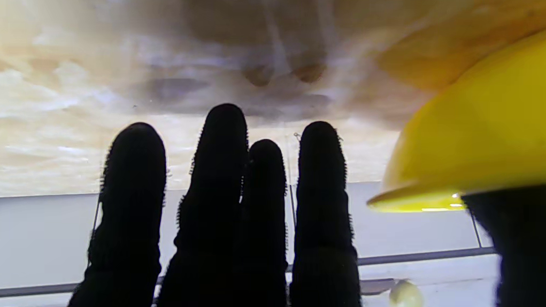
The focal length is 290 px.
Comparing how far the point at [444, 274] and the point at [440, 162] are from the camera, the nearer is the point at [440, 162].
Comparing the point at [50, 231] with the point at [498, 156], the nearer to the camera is the point at [498, 156].
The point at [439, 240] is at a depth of 38.3 cm.
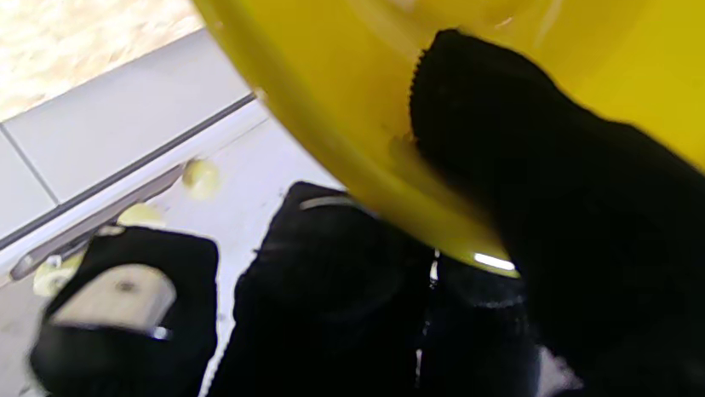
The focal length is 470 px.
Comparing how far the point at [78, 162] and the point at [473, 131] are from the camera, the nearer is the point at [473, 131].
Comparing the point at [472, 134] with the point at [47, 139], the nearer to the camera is the point at [472, 134].
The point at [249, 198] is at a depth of 51.6 cm.
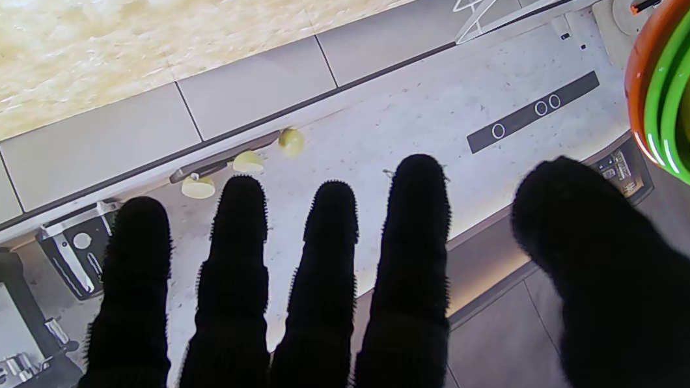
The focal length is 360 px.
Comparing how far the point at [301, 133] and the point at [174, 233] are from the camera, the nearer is the point at [174, 233].
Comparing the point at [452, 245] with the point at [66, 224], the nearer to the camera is the point at [66, 224].
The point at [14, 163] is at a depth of 38.4 cm.
